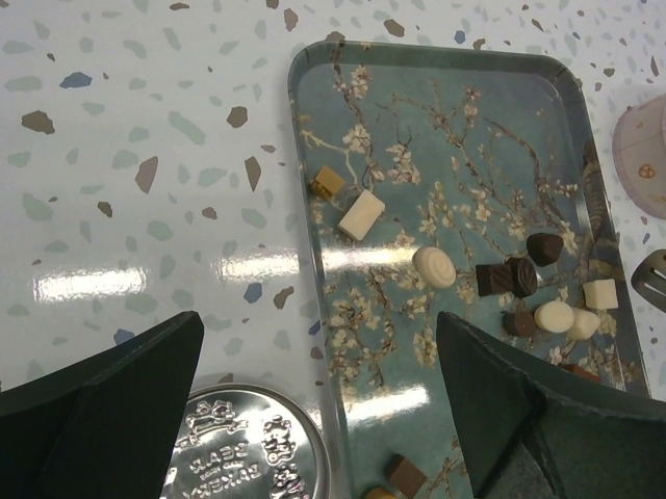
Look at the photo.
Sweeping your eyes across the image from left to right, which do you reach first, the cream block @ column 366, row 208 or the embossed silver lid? The embossed silver lid.
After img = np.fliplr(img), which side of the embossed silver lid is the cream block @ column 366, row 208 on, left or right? Left.
